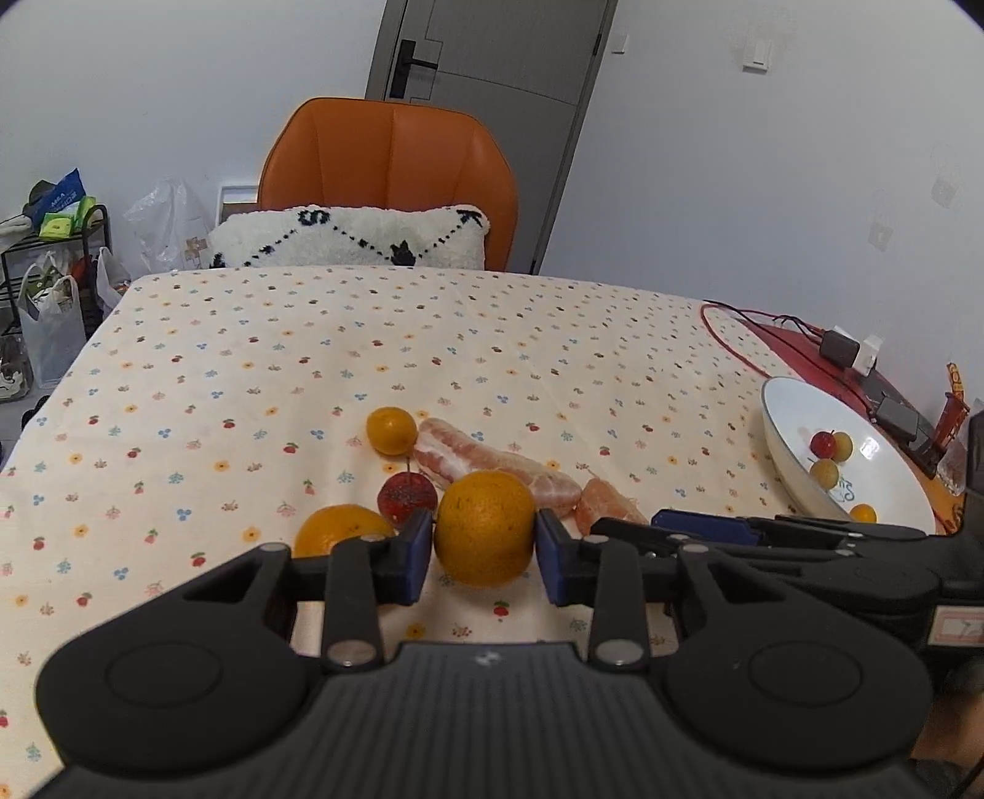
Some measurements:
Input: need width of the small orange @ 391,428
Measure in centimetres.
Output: approximately 2.5 cm
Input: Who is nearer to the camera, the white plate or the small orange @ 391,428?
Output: the small orange
